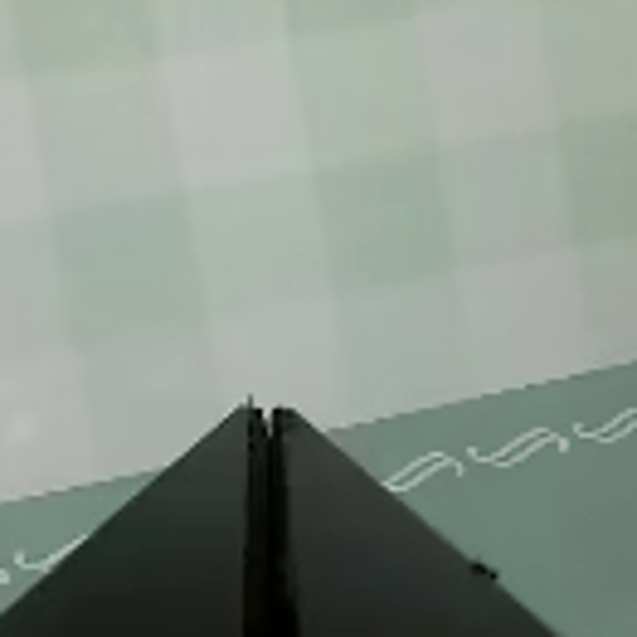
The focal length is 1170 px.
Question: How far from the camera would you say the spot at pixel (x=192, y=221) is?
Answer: Approximately 33.8 cm

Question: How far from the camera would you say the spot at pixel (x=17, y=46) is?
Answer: Approximately 32.2 cm

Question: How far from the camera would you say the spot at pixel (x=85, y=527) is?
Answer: Approximately 33.7 cm

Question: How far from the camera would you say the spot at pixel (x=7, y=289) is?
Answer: Approximately 32.8 cm

